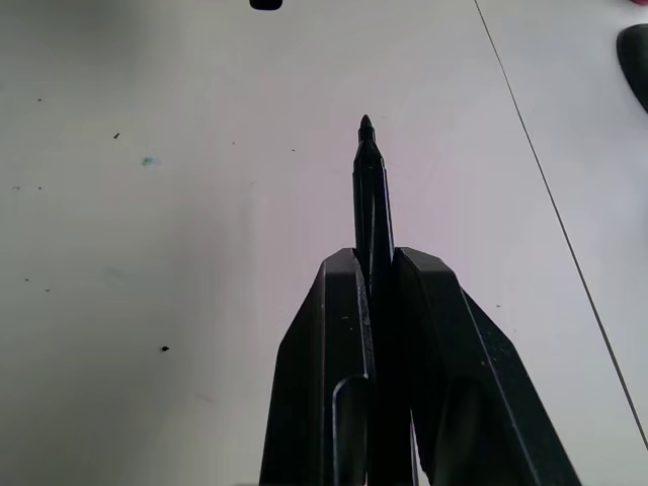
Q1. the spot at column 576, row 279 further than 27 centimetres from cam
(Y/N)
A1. N.

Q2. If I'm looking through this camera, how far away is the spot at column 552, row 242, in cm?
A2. About 20.3 centimetres.

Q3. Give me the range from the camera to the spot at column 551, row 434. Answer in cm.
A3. About 5.3 centimetres.

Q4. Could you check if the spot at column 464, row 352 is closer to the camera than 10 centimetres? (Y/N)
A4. Y.

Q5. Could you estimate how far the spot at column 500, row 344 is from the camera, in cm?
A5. About 6.4 centimetres.

